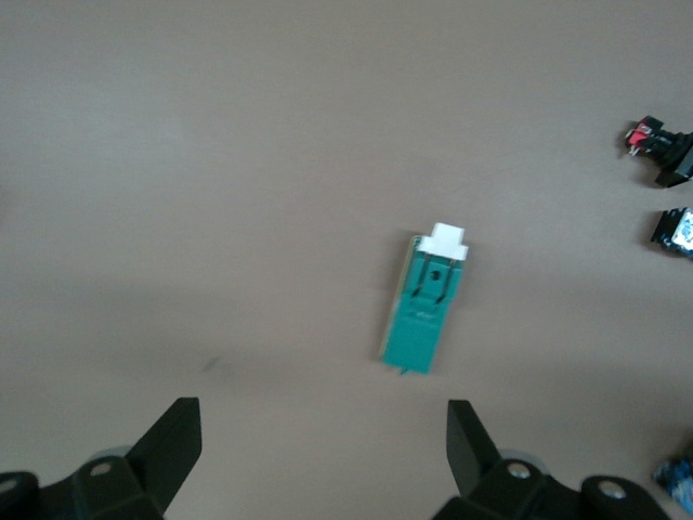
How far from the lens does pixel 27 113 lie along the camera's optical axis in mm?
400

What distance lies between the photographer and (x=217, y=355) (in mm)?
409

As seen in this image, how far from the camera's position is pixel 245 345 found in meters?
0.408

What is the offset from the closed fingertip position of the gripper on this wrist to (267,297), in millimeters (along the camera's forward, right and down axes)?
(241, -69, -31)

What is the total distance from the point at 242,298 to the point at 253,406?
0.107m

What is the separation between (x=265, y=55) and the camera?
394 millimetres

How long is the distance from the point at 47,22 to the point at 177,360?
34.4 cm

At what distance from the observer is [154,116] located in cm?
39.8

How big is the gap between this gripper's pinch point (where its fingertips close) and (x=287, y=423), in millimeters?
268

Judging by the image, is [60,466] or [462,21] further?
[60,466]

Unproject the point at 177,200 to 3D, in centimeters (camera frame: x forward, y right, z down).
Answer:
(40.2, -16.6, -6.1)

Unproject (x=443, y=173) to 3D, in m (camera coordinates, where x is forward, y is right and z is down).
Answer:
(0.397, 0.088, -0.086)

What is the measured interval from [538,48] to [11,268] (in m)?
0.549

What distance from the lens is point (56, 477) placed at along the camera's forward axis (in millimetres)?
417

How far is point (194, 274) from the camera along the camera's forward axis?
1.329 feet

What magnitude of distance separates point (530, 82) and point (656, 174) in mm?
148

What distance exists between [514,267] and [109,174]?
399mm

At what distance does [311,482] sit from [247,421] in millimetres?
87

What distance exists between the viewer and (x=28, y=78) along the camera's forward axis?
1.308ft

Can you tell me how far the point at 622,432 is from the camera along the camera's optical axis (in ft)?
1.331

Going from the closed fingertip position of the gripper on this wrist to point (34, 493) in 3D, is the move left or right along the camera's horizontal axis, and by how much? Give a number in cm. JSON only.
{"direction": "left", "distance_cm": 6.5}

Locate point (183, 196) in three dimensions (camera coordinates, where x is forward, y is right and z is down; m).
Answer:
(0.402, -0.160, -0.065)

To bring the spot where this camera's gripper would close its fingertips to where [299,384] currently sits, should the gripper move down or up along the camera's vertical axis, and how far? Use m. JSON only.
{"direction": "down", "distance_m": 0.054}
